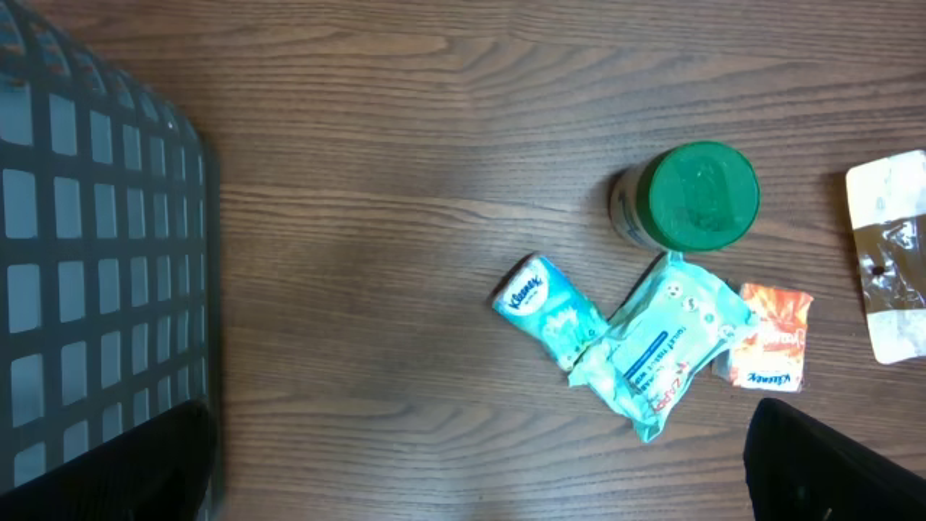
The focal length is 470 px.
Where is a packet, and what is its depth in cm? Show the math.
Location: (683, 319)
Opposite edges: (612, 407), (719, 280)
Apparent span = √((719 - 612)² + (407 - 280)²) = 166 px
Real span ≈ 11.9 cm
Depth = focal length × real span / apparent span = 470 × 11.9 / 166 = 33.7 cm
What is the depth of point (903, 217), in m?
0.330
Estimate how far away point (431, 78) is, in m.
0.357
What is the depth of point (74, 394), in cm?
20.5
